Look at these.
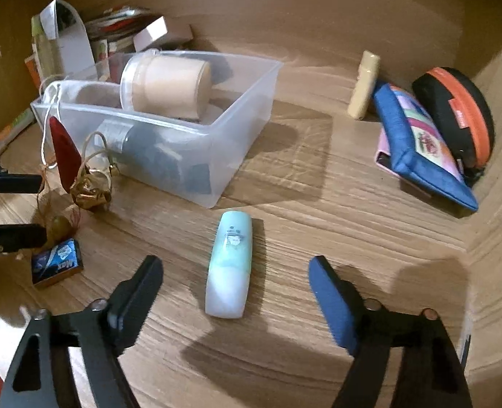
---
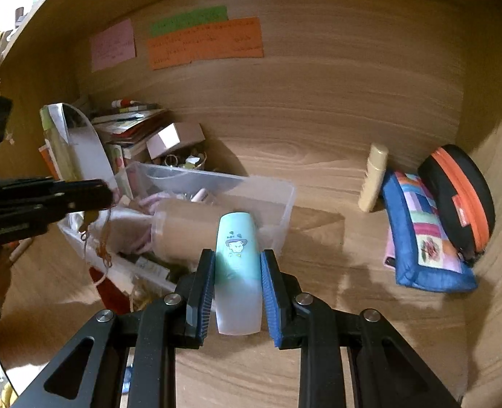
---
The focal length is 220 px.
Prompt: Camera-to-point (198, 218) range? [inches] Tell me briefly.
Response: I'd say 7.5 inches.

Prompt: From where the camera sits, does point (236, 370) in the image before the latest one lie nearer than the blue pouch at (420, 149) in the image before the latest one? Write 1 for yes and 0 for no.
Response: 1

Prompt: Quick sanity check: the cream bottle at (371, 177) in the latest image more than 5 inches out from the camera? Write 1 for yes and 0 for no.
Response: 1

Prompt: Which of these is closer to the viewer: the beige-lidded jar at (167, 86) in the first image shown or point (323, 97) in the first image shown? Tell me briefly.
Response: Should be the beige-lidded jar at (167, 86) in the first image shown.

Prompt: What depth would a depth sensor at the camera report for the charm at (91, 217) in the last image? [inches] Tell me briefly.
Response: That's 6.0 inches.

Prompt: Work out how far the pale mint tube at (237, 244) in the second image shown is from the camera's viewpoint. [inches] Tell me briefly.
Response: Depth: 4.7 inches.

